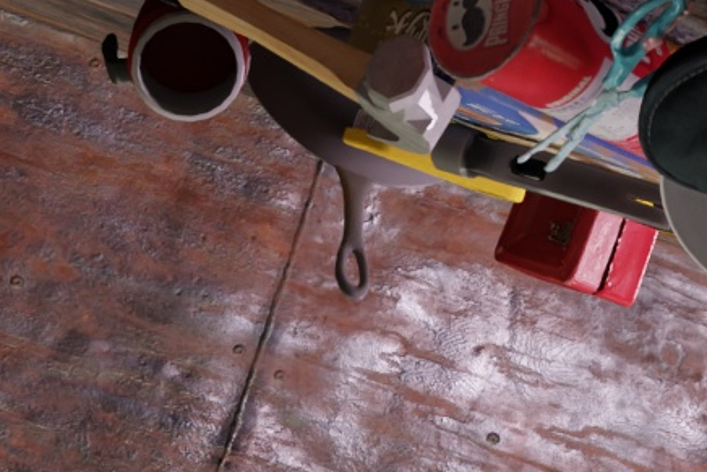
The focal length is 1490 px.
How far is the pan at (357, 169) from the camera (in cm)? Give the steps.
Endpoints: (253, 41), (366, 292)
Physical span ≈ 21.4 cm
Apparent span = √((366 − 253)² + (292 − 41)²) = 275 px
Depth = focal length × physical span / apparent span = 1490 × 21.4 / 275 = 115.9 cm
